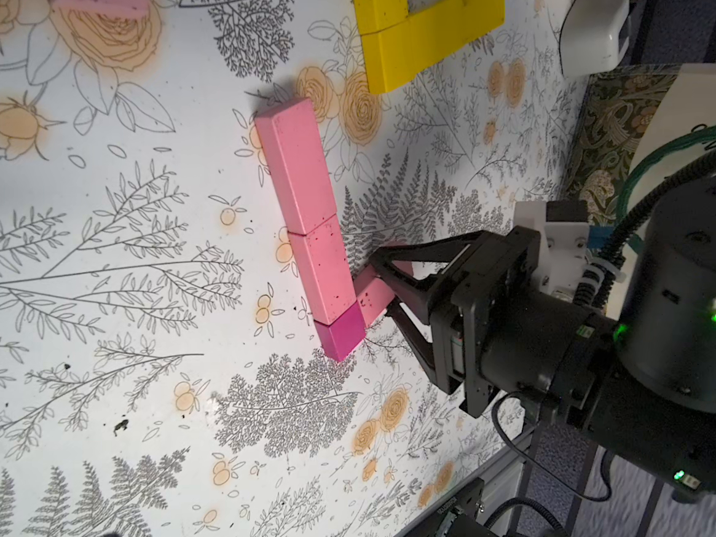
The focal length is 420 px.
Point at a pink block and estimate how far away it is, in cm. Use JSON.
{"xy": [287, 129], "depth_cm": 20.5}
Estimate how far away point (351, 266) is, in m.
0.287
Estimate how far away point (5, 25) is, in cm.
13.6
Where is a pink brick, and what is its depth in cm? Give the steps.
Location: (320, 254)
Opposite edges: (313, 229), (338, 316)
Apparent size = √((338 - 313)² + (316 - 229)²) = 91 px
Real size ≈ 5.7 cm
Depth = focal length · real size / apparent size = 420 · 5.7 / 91 = 26.3 cm
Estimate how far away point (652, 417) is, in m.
0.168
